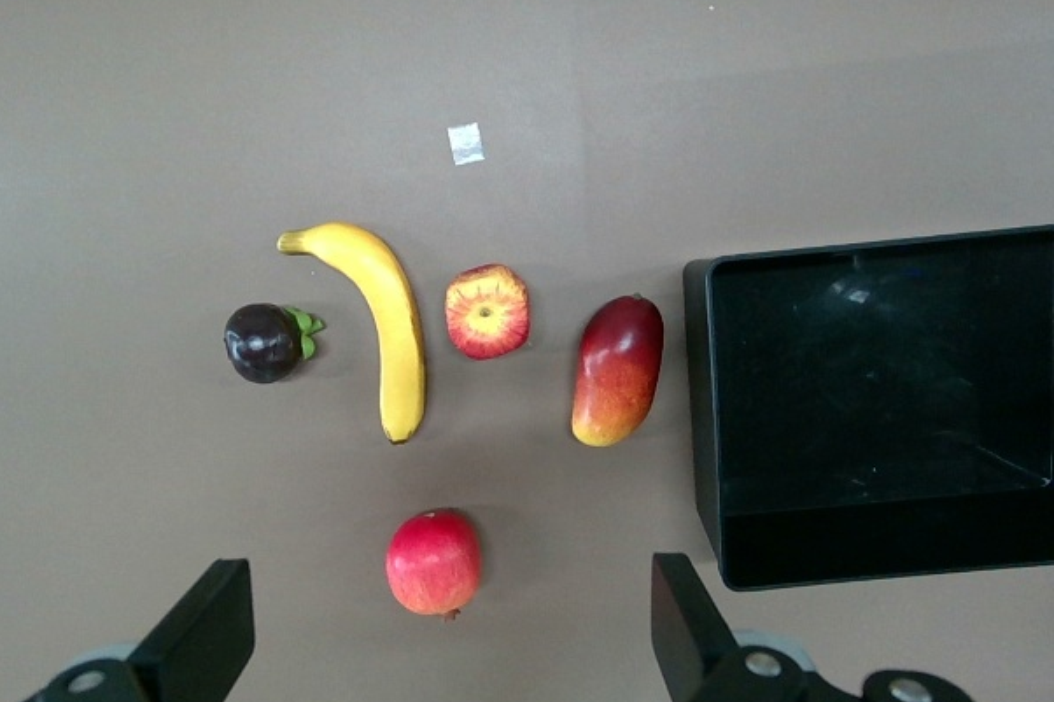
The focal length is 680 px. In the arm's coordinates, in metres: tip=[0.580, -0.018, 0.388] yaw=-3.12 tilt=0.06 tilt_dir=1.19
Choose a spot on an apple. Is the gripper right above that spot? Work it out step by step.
Apple: at (487, 298)
Going straight down, the gripper lands at: (496, 334)
Error right in the image ≈ -0.005 m
Error up in the image ≈ 0.026 m
Image right, in the arm's axes = (cos(yaw), sin(yaw)) = (cos(-3.12), sin(-3.12)) = (-1.000, -0.022)
Image up, in the arm's axes = (-sin(yaw), cos(yaw)) = (0.022, -1.000)
Move = error right × image right + error up × image up = -0.005 × (-1.000, -0.022) + 0.026 × (0.022, -1.000) = (0.006, -0.026) m
Goal = tip + move = (0.580, -0.018) + (0.006, -0.026) = (0.586, -0.044) m
Distance to move = √(0.006² + (-0.026)²) = 0.027 m
Lined up (within 0.02 m)? 0.027 ≥ 0.02, so no
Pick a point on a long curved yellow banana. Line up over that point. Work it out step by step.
Long curved yellow banana: at (347, 247)
Going straight down, the gripper lands at: (496, 334)
Error right in the image ≈ -0.114 m
Error up in the image ≈ 0.063 m
Image right, in the arm's axes = (cos(yaw), sin(yaw)) = (cos(-3.12), sin(-3.12)) = (-1.000, -0.022)
Image up, in the arm's axes = (-sin(yaw), cos(yaw)) = (0.022, -1.000)
Move = error right × image right + error up × image up = -0.114 × (-1.000, -0.022) + 0.063 × (0.022, -1.000) = (0.115, -0.060) m
Goal = tip + move = (0.580, -0.018) + (0.115, -0.060) = (0.695, -0.078) m
Distance to move = √(0.115² + (-0.060)²) = 0.130 m
Already lined up (within 0.02 m)? 0.130 ≥ 0.02, so no
